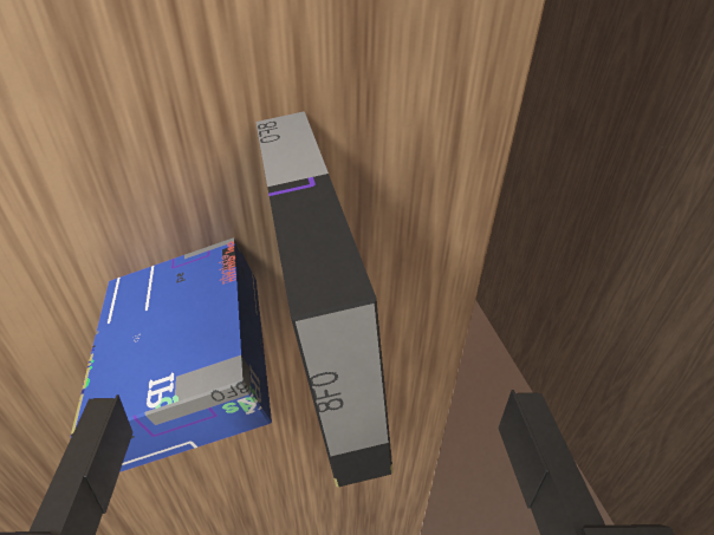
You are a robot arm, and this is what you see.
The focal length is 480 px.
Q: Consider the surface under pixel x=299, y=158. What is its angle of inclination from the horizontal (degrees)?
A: 90
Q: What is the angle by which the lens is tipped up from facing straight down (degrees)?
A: 43
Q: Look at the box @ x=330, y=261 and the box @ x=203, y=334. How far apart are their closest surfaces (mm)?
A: 18
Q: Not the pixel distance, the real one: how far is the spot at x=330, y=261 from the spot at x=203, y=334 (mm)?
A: 81
